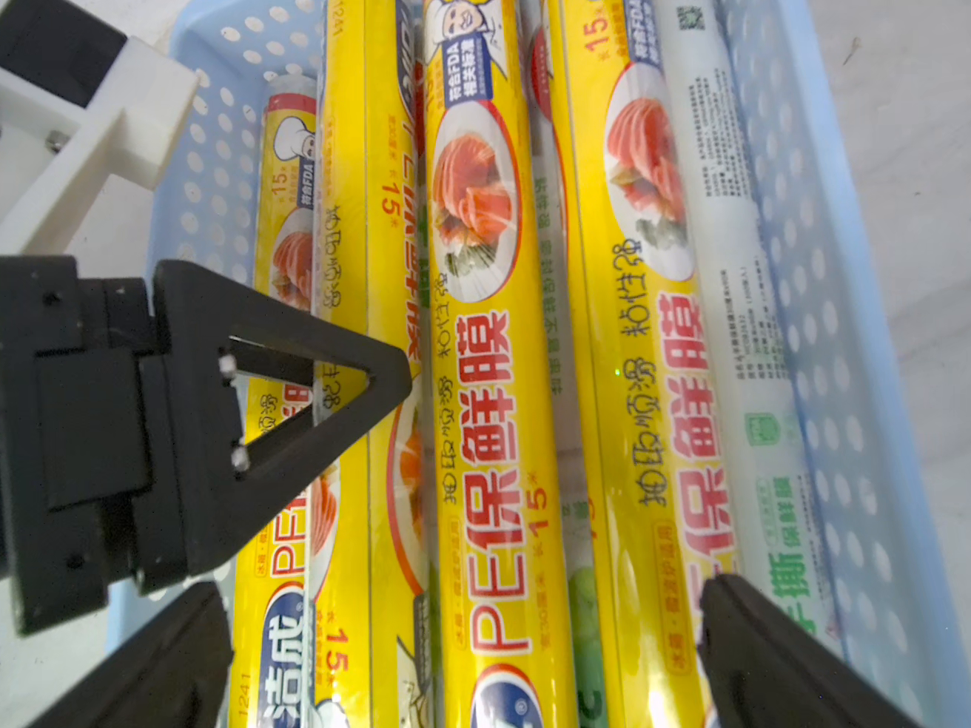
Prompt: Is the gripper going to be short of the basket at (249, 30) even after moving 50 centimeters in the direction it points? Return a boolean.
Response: False

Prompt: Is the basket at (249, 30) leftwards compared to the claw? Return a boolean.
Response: True

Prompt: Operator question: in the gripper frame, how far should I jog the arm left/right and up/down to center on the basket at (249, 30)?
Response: Left: 10.9 centimeters, up: 9.8 centimeters

